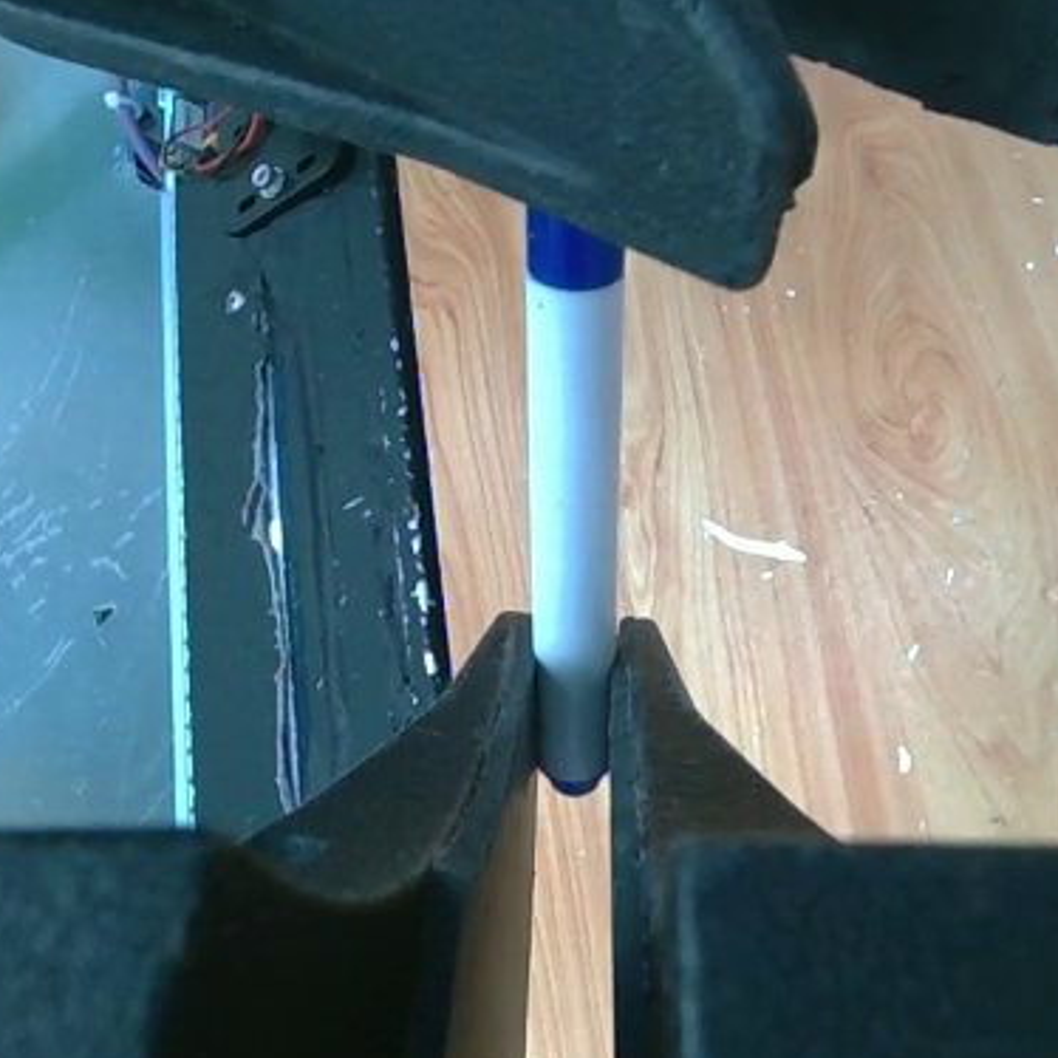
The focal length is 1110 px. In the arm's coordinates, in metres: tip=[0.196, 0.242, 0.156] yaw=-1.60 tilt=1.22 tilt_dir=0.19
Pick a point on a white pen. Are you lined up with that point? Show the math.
White pen: at (575, 496)
Spot straight below the gripper: (905, 732)
Error right in the picture ≈ 0.023 m (as if seen from straight overhead; perspective puts the point's pixel left of the landing spot)
Error up in the picture ≈ 0.008 m
Picture right, in the arm's axes = (cos(yaw), sin(yaw)) = (cos(-1.60), sin(-1.60)) = (-0.029, -1.000)
Picture up, in the arm's axes = (-sin(yaw), cos(yaw)) = (1.000, -0.029)
Move = error right × picture right + error up × picture up = 0.023 × (-0.029, -1.000) + 0.008 × (1.000, -0.029) = (0.007, -0.023) m
Target = tip + move = (0.196, 0.242) + (0.007, -0.023) = (0.203, 0.219) m
Length of the move = √(0.007² + (-0.023)²) = 0.024 m
Lined up (within 0.02 m)? 0.024 ≥ 0.02, so no
